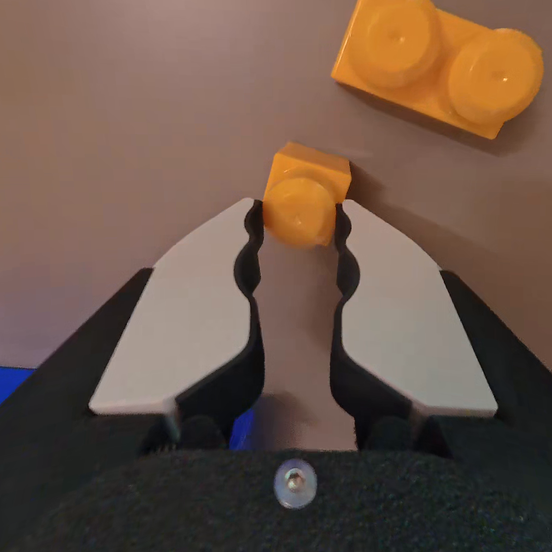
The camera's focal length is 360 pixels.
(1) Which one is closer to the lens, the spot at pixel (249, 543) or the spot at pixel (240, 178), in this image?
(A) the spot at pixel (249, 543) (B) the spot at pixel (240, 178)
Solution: (A) the spot at pixel (249, 543)
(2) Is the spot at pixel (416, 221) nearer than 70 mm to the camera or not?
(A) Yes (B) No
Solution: (B) No
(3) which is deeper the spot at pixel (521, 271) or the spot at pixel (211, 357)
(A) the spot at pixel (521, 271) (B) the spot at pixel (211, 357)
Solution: (A) the spot at pixel (521, 271)
